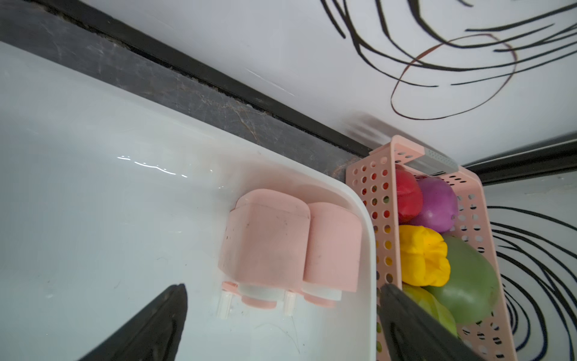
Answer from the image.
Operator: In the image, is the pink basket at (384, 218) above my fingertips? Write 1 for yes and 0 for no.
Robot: 1
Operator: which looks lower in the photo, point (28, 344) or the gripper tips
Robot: point (28, 344)
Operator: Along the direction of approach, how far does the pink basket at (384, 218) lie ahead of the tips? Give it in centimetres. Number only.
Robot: 11.5
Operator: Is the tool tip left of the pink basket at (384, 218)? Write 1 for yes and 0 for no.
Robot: 1
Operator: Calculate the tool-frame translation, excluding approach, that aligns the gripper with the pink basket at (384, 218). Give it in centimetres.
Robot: right by 10.8, then down by 4.4
